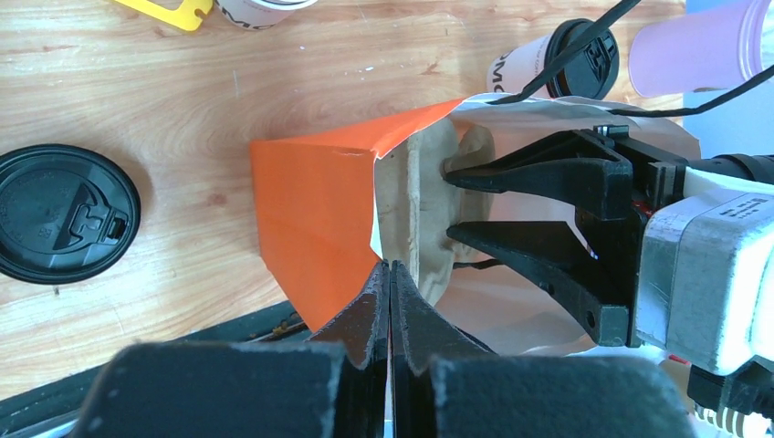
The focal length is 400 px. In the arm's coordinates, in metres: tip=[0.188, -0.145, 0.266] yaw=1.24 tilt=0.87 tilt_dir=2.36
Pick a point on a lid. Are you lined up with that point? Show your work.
Lid: pixel (68, 193)
Spot straight below the gripper: (362, 254)
Error right in the picture: about -0.142 m
Error up in the picture: about 0.018 m
Picture right, in the arm's axes = (cos(yaw), sin(yaw)) = (cos(1.24), sin(1.24)) = (0.325, 0.946)
Picture up, in the arm's axes = (-sin(yaw), cos(yaw)) = (-0.946, 0.325)
Move = error right * picture right + error up * picture up = -0.142 * (0.325, 0.946) + 0.018 * (-0.946, 0.325) = (-0.063, -0.128) m
Target = tip + move = (0.188, -0.145) + (-0.063, -0.128) = (0.125, -0.273) m
Length of the move = sqrt((-0.063)^2 + (-0.128)^2) = 0.143 m
Lined up (within 0.02 m)? 0.143 >= 0.02, so no
